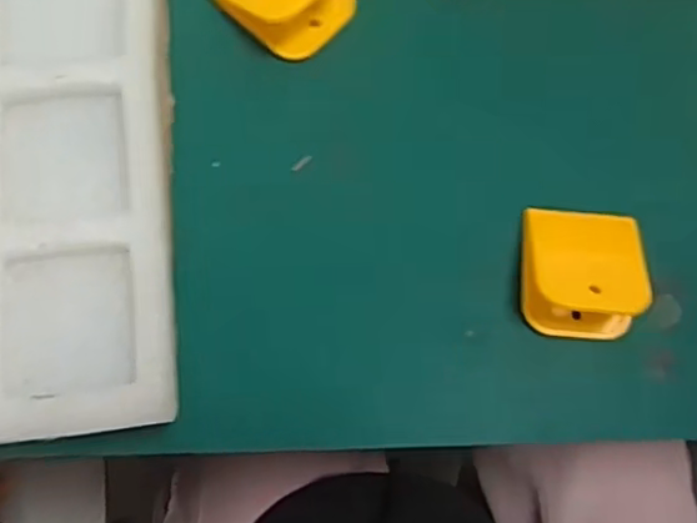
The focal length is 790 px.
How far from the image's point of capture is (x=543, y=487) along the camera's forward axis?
0.456 m

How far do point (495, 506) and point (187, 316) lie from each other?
0.259 metres

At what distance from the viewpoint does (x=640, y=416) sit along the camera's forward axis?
1.094 ft

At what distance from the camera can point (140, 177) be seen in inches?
12.79

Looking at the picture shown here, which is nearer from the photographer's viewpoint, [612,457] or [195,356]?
[195,356]

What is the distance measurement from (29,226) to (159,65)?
0.090 meters

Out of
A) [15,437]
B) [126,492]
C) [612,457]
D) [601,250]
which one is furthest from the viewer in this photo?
[126,492]

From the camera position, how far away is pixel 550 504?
452mm

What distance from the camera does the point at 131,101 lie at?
0.332 metres

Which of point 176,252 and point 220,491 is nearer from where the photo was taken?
point 176,252

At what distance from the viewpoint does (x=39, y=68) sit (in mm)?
335

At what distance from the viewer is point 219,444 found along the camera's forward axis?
33.2 centimetres

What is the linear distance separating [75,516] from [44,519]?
1.03 inches

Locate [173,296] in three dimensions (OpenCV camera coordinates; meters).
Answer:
(-0.075, 0.015, 0.338)

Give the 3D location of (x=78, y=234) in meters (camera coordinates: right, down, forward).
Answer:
(-0.108, -0.011, 0.316)

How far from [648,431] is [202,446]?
0.190m

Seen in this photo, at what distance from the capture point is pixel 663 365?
13.28 inches

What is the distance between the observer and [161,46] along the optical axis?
0.358 m

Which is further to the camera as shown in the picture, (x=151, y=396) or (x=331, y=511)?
(x=331, y=511)

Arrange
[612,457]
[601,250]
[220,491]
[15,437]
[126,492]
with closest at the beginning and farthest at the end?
[15,437], [601,250], [612,457], [220,491], [126,492]

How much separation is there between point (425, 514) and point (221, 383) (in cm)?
17.3

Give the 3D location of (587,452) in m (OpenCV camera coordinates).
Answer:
(0.139, 0.111, 0.452)

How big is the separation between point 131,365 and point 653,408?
0.218m
